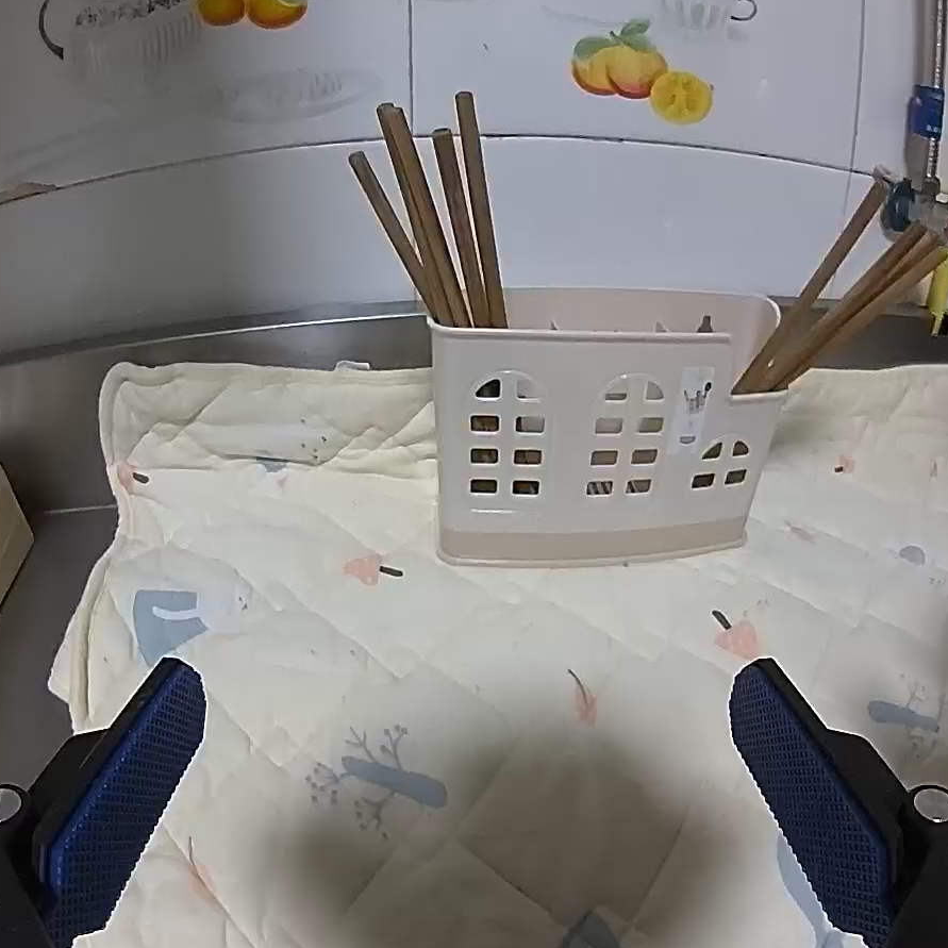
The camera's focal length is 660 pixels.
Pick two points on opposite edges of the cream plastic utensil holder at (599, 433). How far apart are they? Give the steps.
Physical span ≈ 15.3 cm
Opposite edges: (606, 291), (615, 560)
Apparent span = √((615 - 606)² + (560 - 291)²) = 269 px
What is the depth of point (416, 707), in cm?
29.1
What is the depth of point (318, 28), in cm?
31.0
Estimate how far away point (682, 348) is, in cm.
29.8
